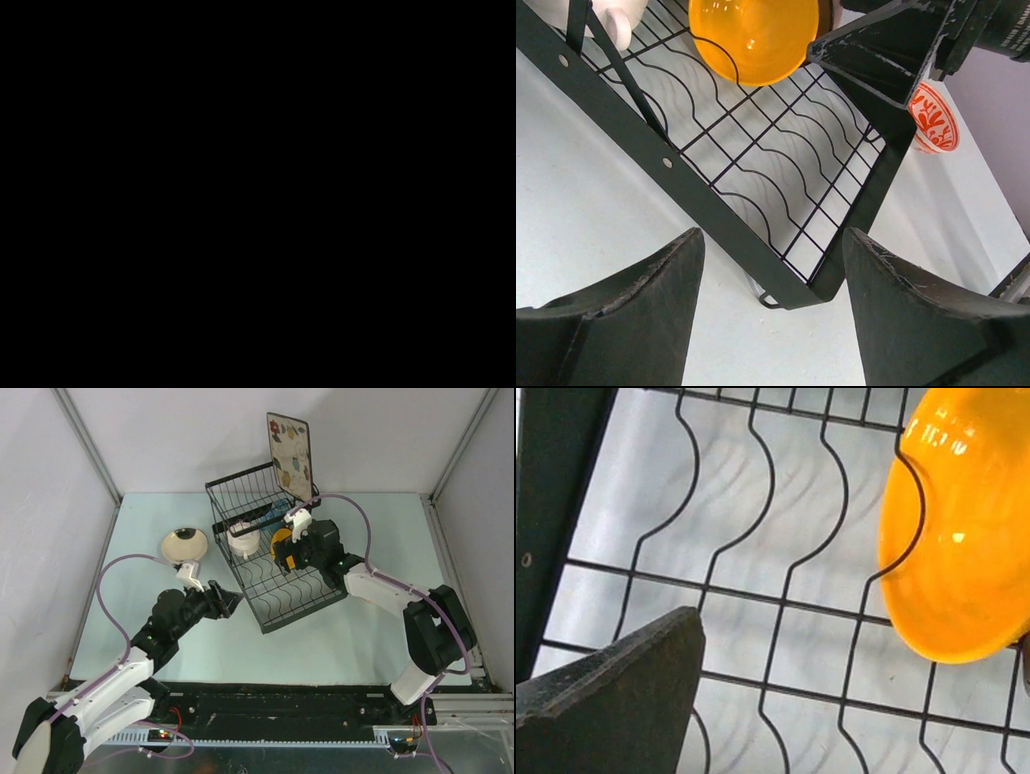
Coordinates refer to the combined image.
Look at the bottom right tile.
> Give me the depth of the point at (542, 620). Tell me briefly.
Around 27.2 cm.
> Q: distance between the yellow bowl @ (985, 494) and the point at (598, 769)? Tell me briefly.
My estimate is 17.0 cm.
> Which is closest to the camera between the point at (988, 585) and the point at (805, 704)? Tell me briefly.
Looks like the point at (988, 585).
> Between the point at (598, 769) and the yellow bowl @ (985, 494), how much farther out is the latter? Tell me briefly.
Roughly 11.3 cm farther from the camera.
